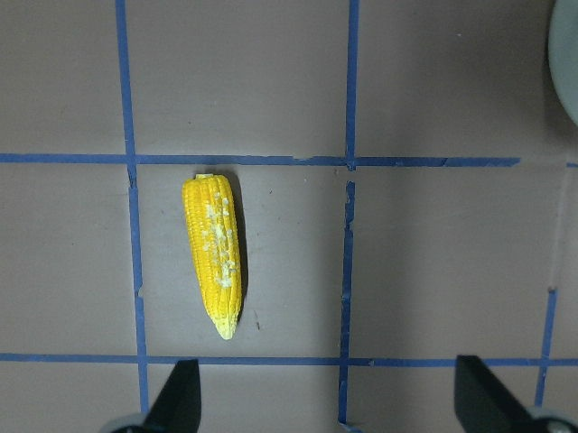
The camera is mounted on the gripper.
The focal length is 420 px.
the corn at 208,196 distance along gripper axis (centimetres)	22.0
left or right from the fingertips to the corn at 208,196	left
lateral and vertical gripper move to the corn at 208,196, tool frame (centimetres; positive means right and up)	[-8.7, 5.4]
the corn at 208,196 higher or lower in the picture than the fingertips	higher
